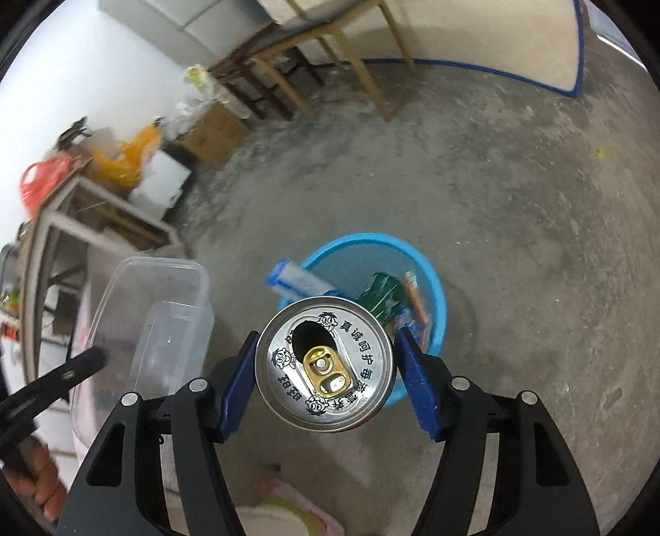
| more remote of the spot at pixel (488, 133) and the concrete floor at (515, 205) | The spot at pixel (488, 133). |
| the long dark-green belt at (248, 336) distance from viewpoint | Not in view. |
